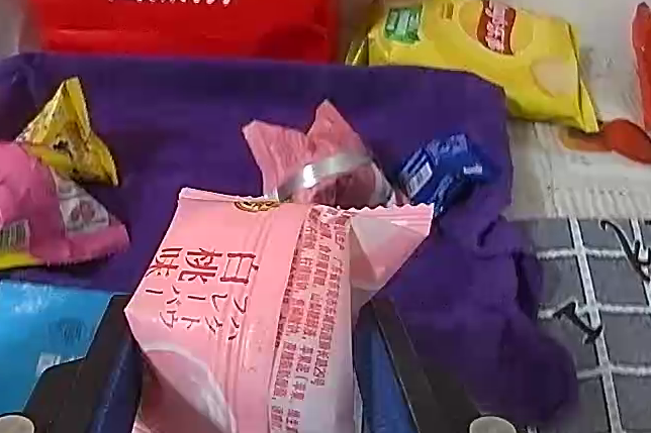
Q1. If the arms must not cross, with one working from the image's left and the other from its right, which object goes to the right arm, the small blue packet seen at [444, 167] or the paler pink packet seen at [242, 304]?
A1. the small blue packet

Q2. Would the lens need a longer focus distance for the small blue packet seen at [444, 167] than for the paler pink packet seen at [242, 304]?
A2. yes

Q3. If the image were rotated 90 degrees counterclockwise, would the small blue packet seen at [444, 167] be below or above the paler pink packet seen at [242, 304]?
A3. above

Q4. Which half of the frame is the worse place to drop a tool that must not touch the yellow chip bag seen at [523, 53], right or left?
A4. right

